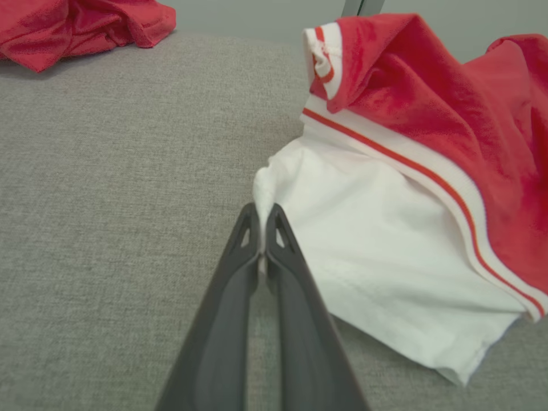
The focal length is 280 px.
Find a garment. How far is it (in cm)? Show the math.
Pixel: (494, 136)
Opposite edges: (436, 39), (436, 369)
Size in pixels = 369 - 39 = 330 px
True size ~ 14.4 cm
Distance = focal length * true size / size in pixels = 280 * 14.4 / 330 = 12.2 cm
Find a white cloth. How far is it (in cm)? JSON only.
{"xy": [402, 286], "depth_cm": 11.2}
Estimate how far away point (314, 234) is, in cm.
12.1
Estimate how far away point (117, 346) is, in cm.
10.6
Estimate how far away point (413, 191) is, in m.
0.13
